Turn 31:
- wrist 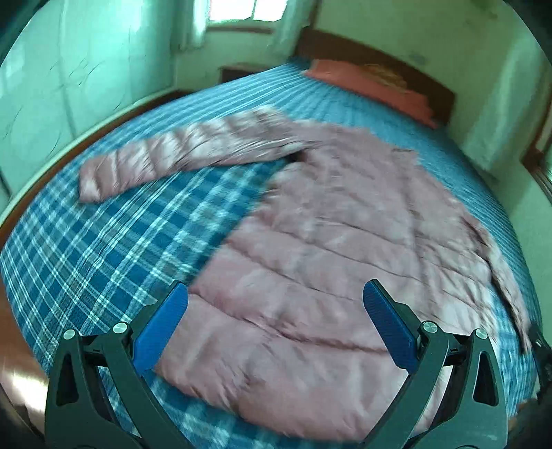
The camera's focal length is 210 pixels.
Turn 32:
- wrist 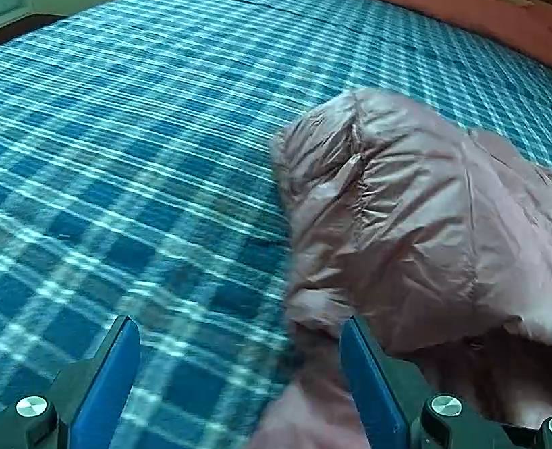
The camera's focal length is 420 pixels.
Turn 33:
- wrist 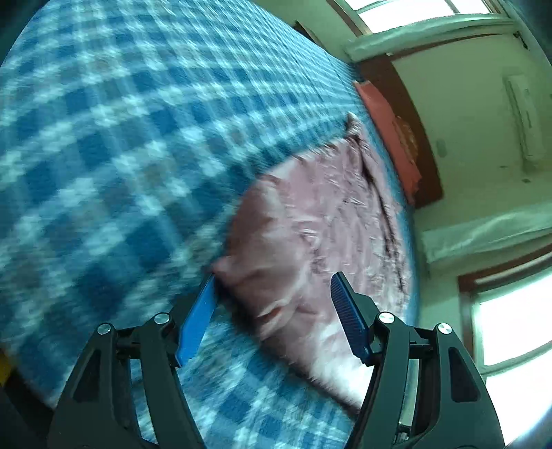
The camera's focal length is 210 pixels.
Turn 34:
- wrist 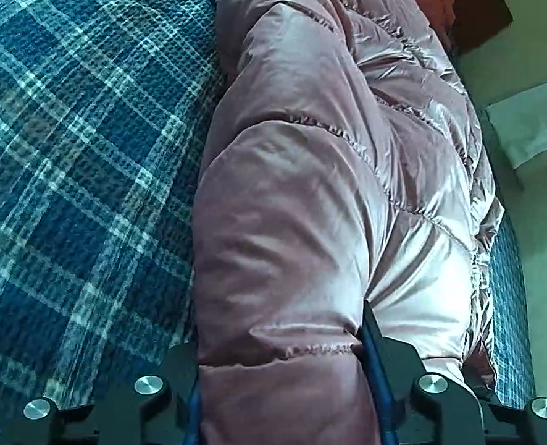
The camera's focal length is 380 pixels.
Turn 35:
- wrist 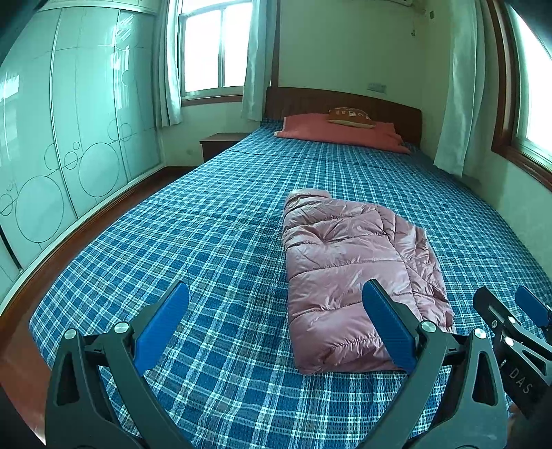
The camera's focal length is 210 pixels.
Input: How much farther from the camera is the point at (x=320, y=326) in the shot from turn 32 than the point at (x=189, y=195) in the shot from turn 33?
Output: 4.0cm
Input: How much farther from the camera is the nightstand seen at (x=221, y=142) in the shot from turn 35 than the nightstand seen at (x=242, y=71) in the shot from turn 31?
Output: 33.2cm
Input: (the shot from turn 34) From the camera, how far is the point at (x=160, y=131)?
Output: 15.3cm
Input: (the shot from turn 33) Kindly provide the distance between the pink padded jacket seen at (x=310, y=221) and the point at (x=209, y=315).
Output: 13.1cm
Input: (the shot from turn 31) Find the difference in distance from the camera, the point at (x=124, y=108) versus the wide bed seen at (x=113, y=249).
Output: 116.2cm
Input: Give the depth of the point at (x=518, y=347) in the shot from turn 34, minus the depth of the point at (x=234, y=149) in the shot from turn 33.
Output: 45.1cm
